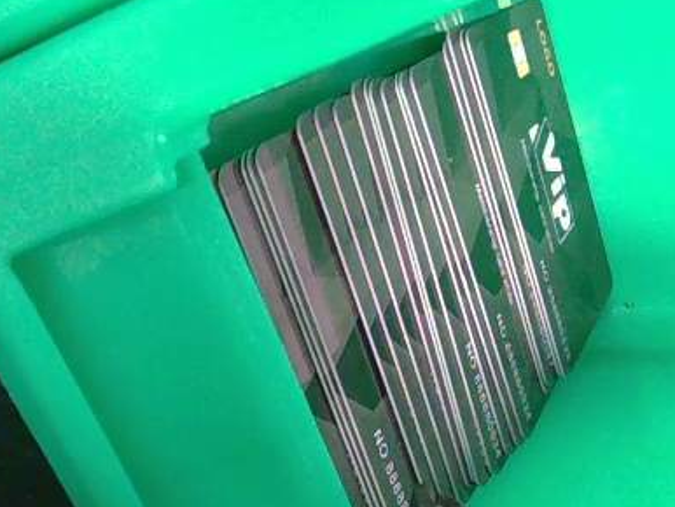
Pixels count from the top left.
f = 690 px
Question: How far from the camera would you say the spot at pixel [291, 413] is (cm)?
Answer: 7

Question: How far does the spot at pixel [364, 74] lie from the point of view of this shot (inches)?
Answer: 5

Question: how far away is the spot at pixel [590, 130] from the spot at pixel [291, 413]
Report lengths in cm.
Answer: 15

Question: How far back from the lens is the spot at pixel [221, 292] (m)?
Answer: 0.07

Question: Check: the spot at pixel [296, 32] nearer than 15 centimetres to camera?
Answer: Yes.

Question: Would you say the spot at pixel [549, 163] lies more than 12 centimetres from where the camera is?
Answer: Yes.

